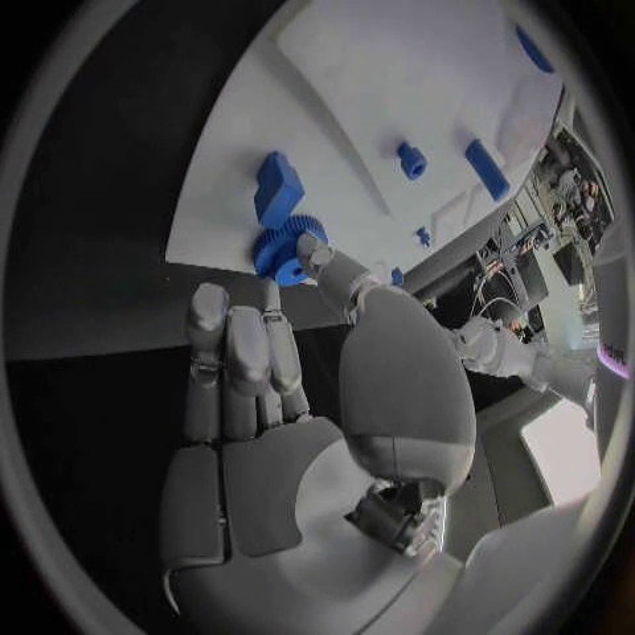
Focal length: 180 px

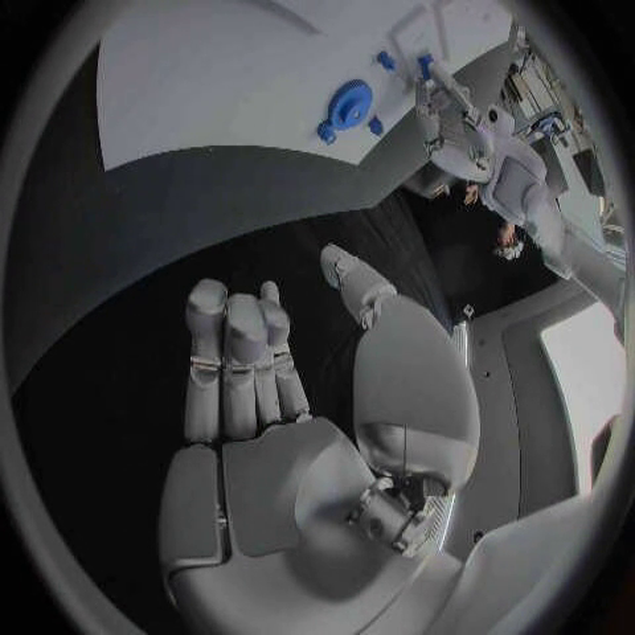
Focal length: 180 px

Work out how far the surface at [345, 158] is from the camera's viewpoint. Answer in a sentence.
The surface at [345, 158] sits about 274mm away.
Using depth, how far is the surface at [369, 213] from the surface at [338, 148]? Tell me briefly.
Roughly 1357mm.
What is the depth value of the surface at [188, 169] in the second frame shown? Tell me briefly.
Approximately 128mm.
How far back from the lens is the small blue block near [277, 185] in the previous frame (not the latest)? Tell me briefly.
Roughly 65mm from the viewpoint.
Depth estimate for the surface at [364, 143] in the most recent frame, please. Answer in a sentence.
Its depth is about 254mm.
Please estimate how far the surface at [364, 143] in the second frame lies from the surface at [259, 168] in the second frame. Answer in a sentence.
They're about 195mm apart.
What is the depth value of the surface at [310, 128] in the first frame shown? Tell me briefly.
Roughly 67mm from the viewpoint.
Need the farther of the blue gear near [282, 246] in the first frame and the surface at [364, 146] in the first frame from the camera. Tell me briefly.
Probably the blue gear near [282, 246] in the first frame.
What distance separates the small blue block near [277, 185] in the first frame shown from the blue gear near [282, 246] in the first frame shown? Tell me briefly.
58mm or so.
